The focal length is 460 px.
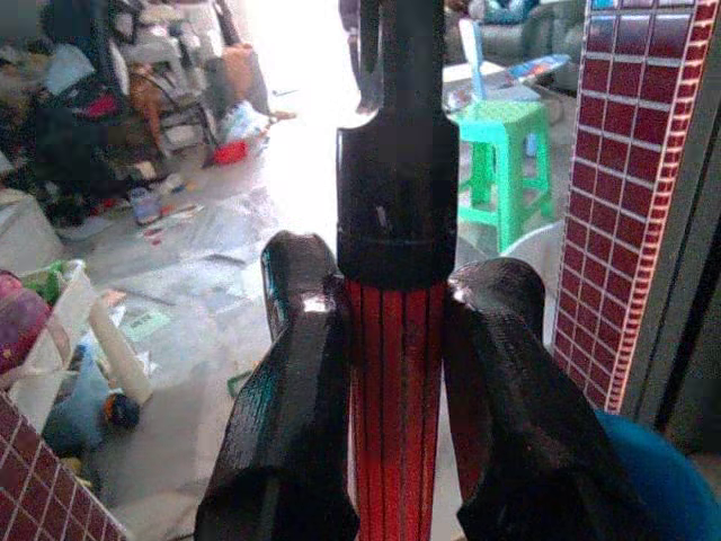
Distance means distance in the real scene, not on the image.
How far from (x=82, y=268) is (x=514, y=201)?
3.712 feet

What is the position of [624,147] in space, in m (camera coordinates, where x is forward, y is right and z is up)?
(0.604, 0.344, 0.162)

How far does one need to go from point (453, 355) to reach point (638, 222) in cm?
64.4

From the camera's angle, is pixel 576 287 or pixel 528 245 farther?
pixel 528 245

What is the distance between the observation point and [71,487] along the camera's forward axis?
67.4cm

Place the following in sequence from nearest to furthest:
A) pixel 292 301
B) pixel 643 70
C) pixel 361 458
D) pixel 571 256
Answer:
pixel 292 301
pixel 361 458
pixel 643 70
pixel 571 256

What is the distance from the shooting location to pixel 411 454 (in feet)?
0.339

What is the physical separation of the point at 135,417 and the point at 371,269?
1.183m

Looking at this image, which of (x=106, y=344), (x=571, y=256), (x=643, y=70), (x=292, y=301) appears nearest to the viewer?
(x=292, y=301)

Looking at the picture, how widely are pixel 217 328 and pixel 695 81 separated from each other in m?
1.228

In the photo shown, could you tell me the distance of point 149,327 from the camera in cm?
140.6

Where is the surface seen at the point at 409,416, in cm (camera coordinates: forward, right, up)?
(9.8, 1.0, -3.1)

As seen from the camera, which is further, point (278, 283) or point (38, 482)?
point (38, 482)

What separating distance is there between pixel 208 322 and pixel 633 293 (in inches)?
44.42

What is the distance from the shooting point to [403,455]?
0.103 m

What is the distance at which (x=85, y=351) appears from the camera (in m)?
1.088

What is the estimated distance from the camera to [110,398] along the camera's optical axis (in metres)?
1.076

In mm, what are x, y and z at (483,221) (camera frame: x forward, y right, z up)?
(1435, 373, 150)

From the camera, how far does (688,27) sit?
48.2cm

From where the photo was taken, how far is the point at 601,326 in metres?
0.753

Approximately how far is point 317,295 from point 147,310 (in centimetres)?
156.9

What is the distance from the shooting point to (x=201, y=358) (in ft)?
4.118

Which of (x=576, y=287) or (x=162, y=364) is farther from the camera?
(x=162, y=364)
